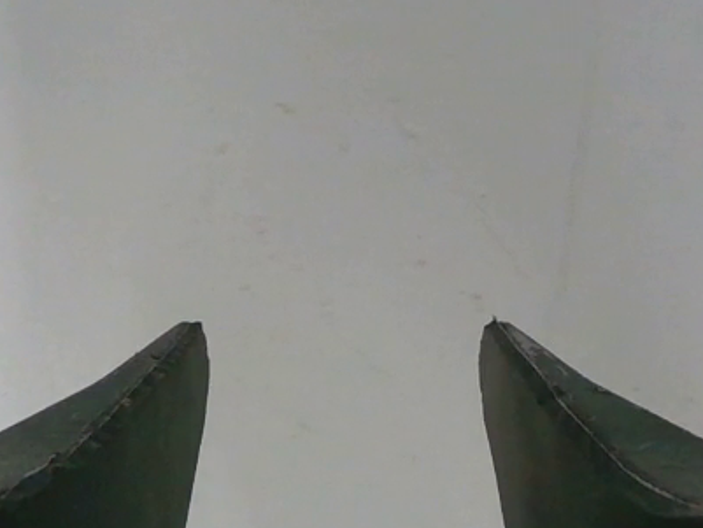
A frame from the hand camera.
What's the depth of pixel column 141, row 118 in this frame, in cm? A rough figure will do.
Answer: 34 cm
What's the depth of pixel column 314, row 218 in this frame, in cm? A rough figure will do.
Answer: 32 cm
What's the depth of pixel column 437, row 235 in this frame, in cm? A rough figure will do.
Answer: 29 cm
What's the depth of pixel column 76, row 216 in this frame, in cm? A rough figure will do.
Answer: 38 cm
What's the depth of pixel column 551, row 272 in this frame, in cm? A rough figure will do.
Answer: 28 cm
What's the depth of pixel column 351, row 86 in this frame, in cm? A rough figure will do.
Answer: 29 cm
